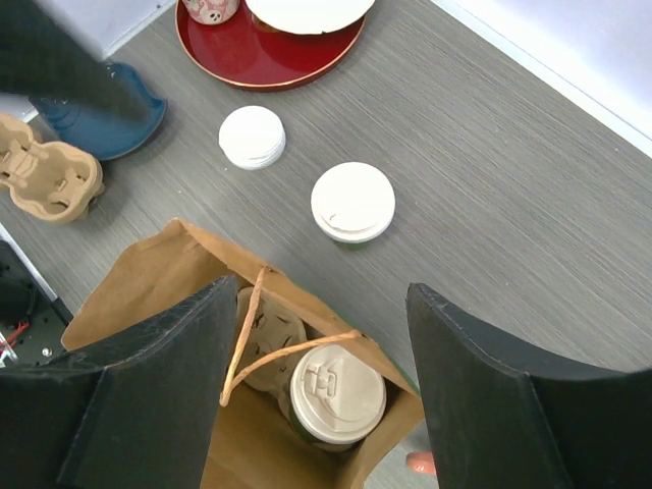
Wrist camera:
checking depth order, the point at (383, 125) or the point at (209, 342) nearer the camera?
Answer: point at (209, 342)
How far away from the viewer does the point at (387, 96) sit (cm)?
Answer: 58.3
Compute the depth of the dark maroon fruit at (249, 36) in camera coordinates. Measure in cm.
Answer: No dark maroon fruit in this image.
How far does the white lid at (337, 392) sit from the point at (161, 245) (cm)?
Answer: 19.9
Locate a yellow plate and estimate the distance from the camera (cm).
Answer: No yellow plate in view.
